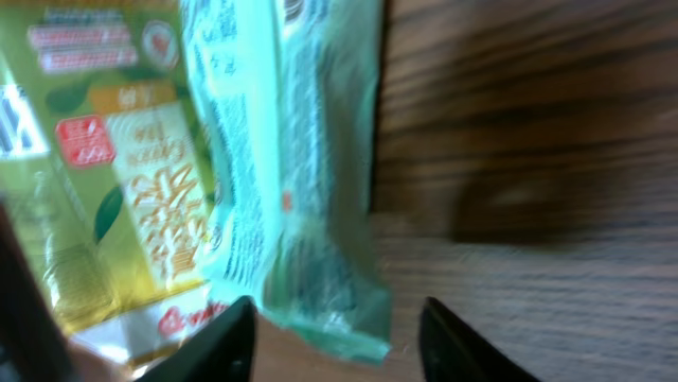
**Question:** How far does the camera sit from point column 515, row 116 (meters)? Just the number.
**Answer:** 0.092

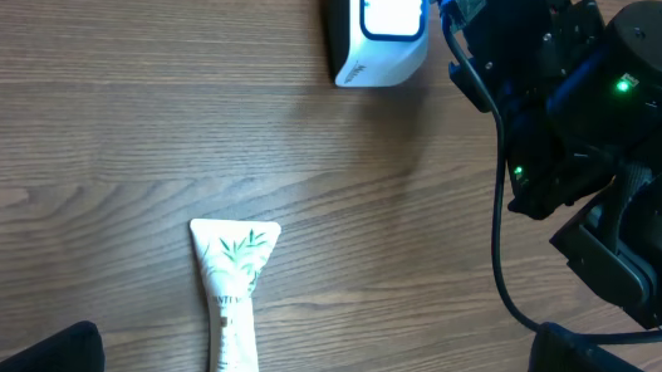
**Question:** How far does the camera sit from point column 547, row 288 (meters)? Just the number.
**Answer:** 0.517

